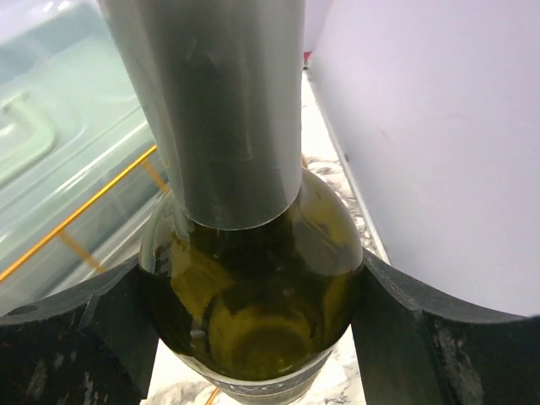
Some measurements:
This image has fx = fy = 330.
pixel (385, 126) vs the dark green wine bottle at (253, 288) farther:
pixel (385, 126)
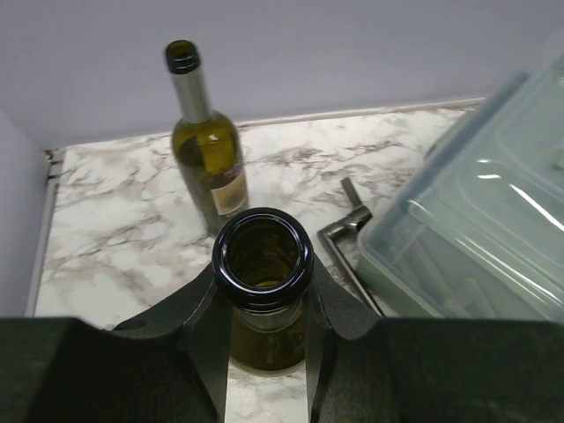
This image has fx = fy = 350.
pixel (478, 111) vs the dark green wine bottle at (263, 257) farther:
pixel (478, 111)
